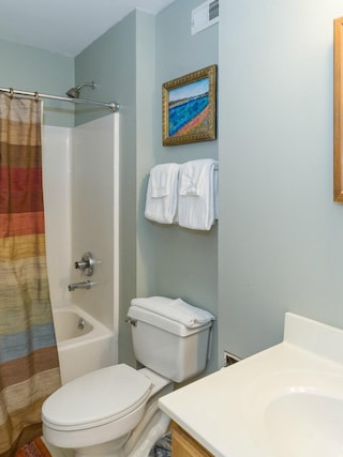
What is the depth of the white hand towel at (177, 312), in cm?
168.1
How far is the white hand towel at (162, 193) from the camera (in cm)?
173.1
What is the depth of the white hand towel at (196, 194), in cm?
152.4
